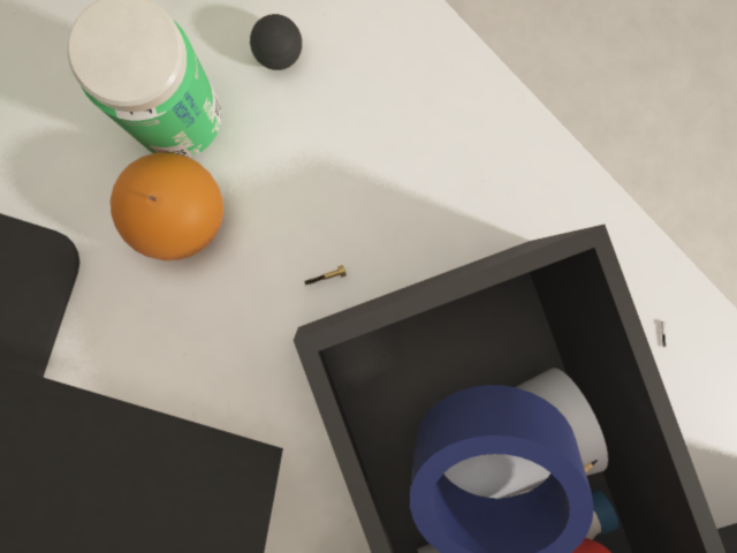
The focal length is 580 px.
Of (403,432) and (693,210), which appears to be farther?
(693,210)

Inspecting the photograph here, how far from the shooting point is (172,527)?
0.207 metres

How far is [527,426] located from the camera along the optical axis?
1.049ft

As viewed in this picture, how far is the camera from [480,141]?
1.549 feet

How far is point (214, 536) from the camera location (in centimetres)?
21.0

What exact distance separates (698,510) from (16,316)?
0.480m

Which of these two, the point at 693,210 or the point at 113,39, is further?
the point at 693,210

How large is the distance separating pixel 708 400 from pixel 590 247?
0.231m

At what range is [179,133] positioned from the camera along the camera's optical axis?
38.3cm

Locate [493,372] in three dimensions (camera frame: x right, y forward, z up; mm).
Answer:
(100, 466, -77)

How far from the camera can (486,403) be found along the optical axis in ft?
1.109

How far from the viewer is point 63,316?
1.436 ft

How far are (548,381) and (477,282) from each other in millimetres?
119

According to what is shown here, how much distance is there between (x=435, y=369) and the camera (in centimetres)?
46.1

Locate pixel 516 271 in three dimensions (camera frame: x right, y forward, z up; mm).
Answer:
(88, 349, 3)

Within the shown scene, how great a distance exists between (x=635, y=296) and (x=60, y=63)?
0.493m
